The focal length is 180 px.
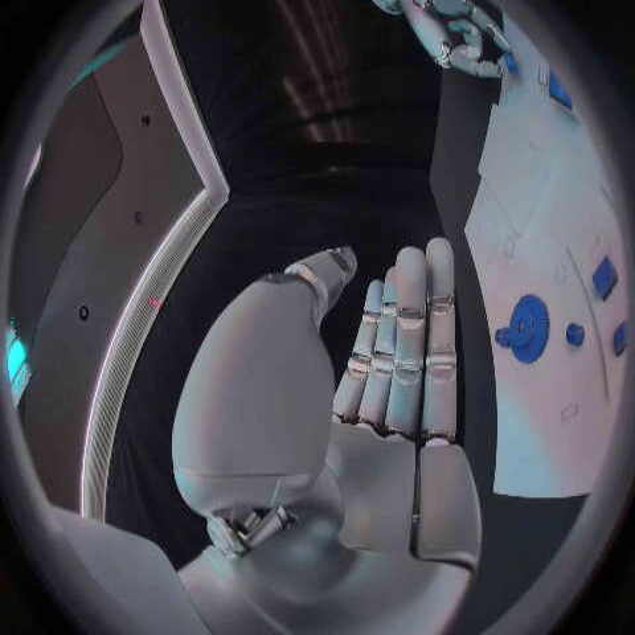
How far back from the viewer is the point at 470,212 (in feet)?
0.884

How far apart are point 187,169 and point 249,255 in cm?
126.7

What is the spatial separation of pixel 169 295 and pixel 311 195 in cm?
129.8

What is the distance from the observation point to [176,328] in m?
0.988

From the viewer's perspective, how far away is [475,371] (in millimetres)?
232

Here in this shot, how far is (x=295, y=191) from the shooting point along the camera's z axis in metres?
1.165

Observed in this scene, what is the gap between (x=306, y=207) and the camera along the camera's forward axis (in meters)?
1.043

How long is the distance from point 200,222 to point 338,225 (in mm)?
1374

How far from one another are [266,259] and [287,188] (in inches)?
23.39

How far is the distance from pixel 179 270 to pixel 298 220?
1.140 m

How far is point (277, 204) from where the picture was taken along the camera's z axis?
116.5 cm

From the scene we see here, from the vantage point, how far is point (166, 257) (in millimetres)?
1185

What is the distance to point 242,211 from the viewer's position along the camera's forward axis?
1.306m

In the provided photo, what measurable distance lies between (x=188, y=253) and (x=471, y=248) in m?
1.854

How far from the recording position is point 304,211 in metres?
1.029

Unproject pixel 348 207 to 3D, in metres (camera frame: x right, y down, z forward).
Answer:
(0.166, -0.499, 0.922)

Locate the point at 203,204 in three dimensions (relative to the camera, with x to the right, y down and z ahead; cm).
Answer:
(-115.6, -91.0, 142.8)

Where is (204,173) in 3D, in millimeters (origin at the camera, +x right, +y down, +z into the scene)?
(-1175, -1185, 1383)
